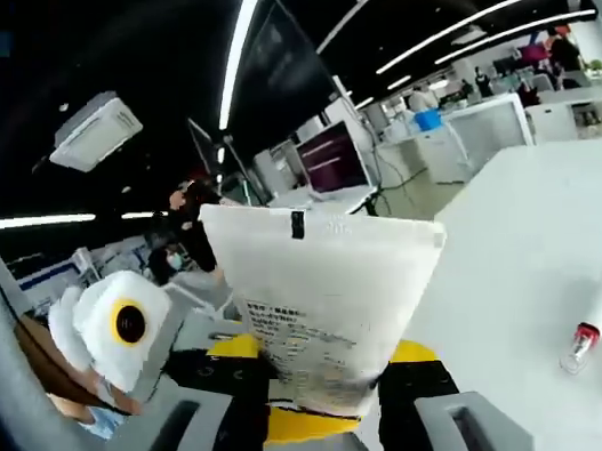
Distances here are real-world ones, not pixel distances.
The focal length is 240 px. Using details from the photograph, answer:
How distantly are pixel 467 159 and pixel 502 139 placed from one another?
0.245m

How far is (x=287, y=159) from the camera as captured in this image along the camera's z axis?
5530mm

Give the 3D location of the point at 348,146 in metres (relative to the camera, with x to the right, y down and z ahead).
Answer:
(0.144, -0.242, 0.702)

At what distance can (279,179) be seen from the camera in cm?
555.0

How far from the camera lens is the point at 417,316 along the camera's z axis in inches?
13.84

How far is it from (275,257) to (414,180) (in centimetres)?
398.0

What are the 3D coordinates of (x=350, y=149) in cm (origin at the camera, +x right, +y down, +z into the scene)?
(14.8, -23.5, 70.3)

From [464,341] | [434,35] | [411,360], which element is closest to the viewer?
[411,360]

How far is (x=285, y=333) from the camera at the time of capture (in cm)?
7.1

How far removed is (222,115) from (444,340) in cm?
430.5

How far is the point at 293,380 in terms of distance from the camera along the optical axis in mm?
84

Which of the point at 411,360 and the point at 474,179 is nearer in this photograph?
the point at 411,360

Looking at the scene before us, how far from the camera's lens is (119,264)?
4.078 m

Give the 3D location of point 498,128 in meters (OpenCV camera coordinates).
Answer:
(0.929, -0.474, 0.796)

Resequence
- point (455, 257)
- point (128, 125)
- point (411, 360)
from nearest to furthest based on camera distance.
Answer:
1. point (411, 360)
2. point (455, 257)
3. point (128, 125)

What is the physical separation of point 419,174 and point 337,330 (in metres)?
4.261

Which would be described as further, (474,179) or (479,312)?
(474,179)

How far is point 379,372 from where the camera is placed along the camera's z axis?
73 mm

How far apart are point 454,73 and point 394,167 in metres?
3.434

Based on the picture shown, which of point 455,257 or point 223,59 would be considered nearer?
point 455,257

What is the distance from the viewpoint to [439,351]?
0.873ft

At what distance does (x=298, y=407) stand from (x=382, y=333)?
7.1 centimetres

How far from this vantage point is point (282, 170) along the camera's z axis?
5.536 metres
